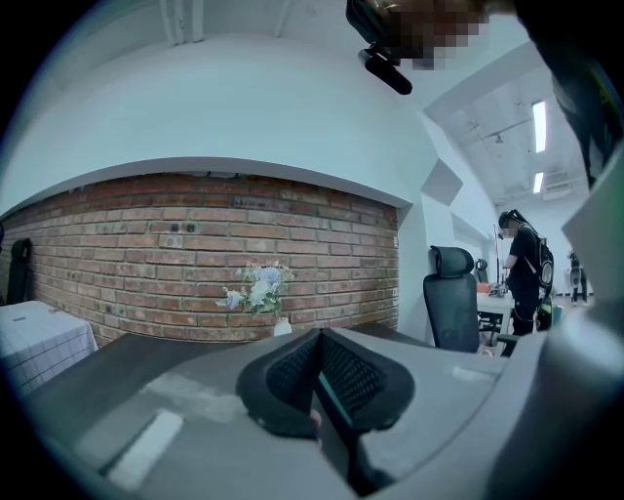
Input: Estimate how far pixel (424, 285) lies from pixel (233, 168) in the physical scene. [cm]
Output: About 89.2 centimetres, straight-line.
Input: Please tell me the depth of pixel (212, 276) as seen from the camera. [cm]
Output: Roughly 47.9 centimetres.
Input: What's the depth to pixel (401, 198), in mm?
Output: 686 millimetres, roughly.
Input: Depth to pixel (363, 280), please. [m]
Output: The camera is 0.717 metres from pixel (363, 280).
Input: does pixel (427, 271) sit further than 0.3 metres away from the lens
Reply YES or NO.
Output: YES
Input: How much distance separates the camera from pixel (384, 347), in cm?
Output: 7.7 centimetres.
